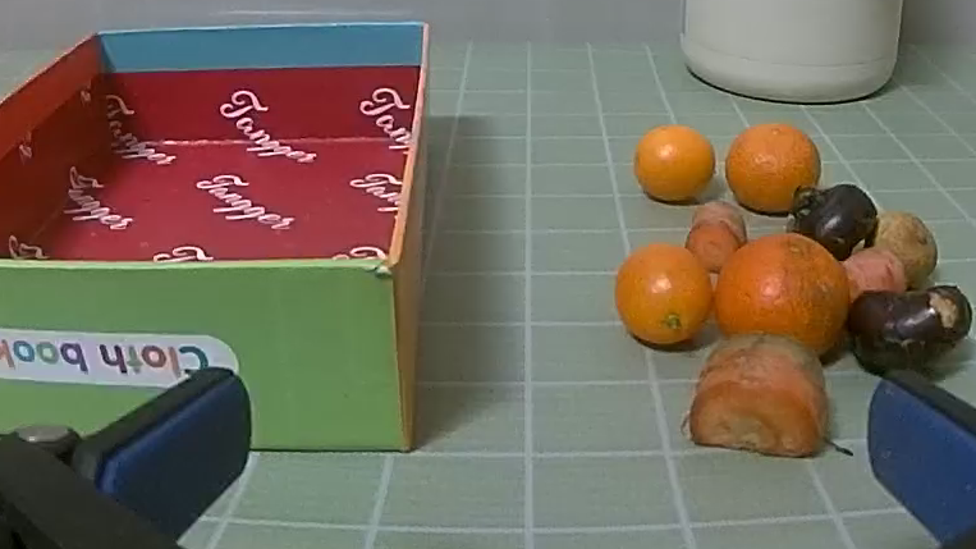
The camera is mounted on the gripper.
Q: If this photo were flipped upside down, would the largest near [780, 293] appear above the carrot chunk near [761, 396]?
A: no
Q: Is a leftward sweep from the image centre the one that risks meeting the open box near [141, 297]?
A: yes
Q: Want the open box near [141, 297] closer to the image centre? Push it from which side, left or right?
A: left
